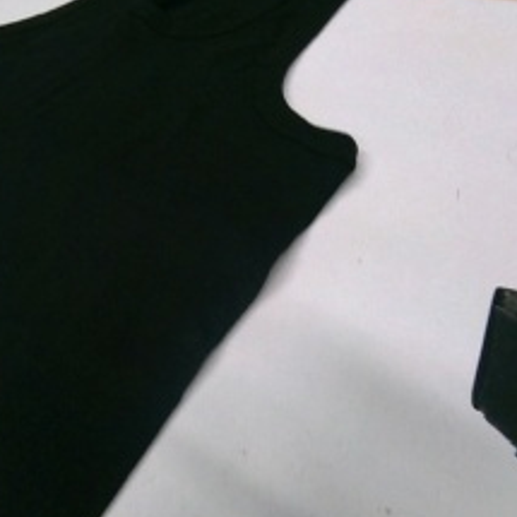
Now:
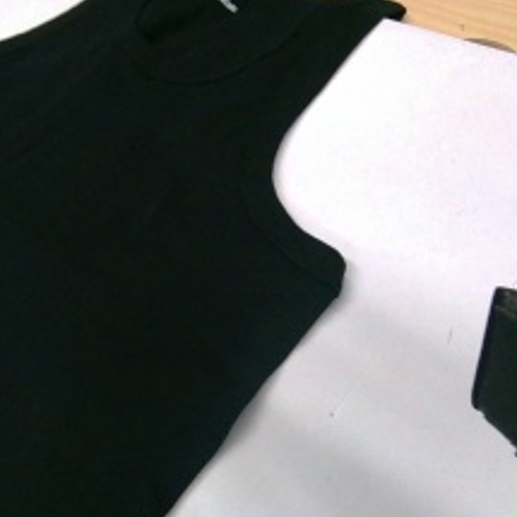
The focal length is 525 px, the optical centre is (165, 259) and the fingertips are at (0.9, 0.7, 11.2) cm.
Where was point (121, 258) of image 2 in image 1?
[150, 161]
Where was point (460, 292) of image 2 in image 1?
[463, 161]
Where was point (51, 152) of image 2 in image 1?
[77, 94]
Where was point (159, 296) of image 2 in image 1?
[189, 185]
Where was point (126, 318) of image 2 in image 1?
[158, 203]
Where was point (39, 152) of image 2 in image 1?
[66, 95]
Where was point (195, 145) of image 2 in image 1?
[211, 77]
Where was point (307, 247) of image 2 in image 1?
[320, 137]
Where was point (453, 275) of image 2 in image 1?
[455, 149]
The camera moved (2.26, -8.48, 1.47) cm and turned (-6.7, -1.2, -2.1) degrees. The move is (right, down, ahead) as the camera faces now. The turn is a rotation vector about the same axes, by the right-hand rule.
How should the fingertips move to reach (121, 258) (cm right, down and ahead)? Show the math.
Match in image 1: (150, 161)
Lens distortion: small
Corrected for the turn = (150, 161) rotated by (6.7, 1.2, 2.1) degrees = (166, 95)
Disparity in y = 95 - 258 = -163 px
Pixels from centre = 95 - 259 = -164 px
Depth = (focal length × move down - pixels from centre × move ahead) / disparity = (525 × (-8.48) - (-164) × 1.47) / (-163) = (-4452 - (-241.08)) / (-163) = -4210.92 / (-163) = 25.8 cm
Right of the camera = (x - centre x) × depth / focal length = (121 - 165) × 25.8 / 525 = -2.2 cm
Down from the camera = (y - centre y) × depth / focal length = (258 - 259) × 25.8 / 525 = 0.0 cm
Offset = (right, down, depth) - fingertips = (-2.2, 0.0, 25.8) - (0.9, 0.7, 11.2) = (-3.1, -0.7, 14.6) cm
Would the fingertips close on that exact spot? no
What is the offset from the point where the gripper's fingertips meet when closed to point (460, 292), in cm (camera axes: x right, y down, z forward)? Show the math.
Match in image 1: (463, 161)
Lens distortion: small
Corrected for the turn = (463, 161) rotated by (6.7, 1.2, 2.1) degrees = (491, 106)
Disparity in y = 106 - 292 = -186 px
Pixels from centre = 106 - 259 = -153 px
Depth = (focal length × move down - pixels from centre × move ahead) / disparity = (525 × (-8.48) - (-153) × 1.47) / (-186) = (-4452 - (-224.91)) / (-186) = -4227.09 / (-186) = 22.7 cm
Right of the camera = (x - centre x) × depth / focal length = (460 - 165) × 22.7 / 525 = 12.8 cm
Down from the camera = (y - centre y) × depth / focal length = (292 - 259) × 22.7 / 525 = 1.4 cm
Offset = (right, down, depth) - fingertips = (12.8, 1.4, 22.7) - (0.9, 0.7, 11.2) = (11.9, 0.7, 11.5) cm
Would the fingertips close on that exact spot? no
